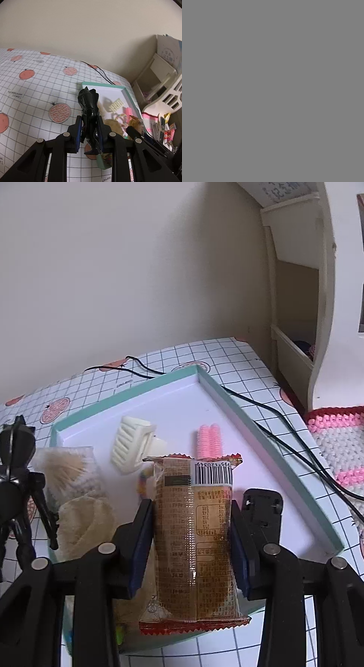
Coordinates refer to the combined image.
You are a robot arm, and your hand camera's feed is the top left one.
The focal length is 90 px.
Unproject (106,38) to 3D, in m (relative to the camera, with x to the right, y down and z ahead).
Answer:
(0.088, -0.294, 0.415)

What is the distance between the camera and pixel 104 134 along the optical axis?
7.7 cm

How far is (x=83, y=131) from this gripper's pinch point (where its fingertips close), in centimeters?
2.6

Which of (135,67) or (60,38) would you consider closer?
(60,38)

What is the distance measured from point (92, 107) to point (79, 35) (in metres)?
0.439

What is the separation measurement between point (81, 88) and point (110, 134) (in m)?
0.240

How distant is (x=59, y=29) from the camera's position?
1.186 ft

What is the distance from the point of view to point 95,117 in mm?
110

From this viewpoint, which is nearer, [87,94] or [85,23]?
[87,94]

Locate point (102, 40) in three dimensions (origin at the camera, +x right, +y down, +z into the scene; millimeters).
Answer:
(64, -286, 423)

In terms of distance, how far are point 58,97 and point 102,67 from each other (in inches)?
14.69

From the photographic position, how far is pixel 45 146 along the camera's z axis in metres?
0.058

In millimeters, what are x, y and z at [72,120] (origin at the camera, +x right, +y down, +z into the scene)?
(-54, 84, 233)

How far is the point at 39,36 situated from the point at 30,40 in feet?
0.227

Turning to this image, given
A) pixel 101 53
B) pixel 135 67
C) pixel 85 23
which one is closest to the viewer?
pixel 85 23

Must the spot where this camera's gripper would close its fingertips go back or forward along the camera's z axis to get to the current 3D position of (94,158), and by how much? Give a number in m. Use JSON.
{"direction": "forward", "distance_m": 0.050}

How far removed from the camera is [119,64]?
0.528 metres

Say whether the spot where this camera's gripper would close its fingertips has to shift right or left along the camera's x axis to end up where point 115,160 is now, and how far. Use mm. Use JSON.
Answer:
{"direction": "right", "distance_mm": 23}

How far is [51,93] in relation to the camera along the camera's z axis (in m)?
0.264

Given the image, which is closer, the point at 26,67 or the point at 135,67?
the point at 26,67

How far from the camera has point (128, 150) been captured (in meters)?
0.060

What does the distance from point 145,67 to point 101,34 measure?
38.0 centimetres

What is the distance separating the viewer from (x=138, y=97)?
0.516m

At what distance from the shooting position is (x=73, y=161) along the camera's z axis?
6.07 inches

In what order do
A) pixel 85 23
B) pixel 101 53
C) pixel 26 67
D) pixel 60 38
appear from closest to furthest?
1. pixel 26 67
2. pixel 85 23
3. pixel 60 38
4. pixel 101 53

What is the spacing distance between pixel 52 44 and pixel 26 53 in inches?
6.65

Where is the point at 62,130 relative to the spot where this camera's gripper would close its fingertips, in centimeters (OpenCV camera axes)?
(-7.0, 6.1, 7.4)
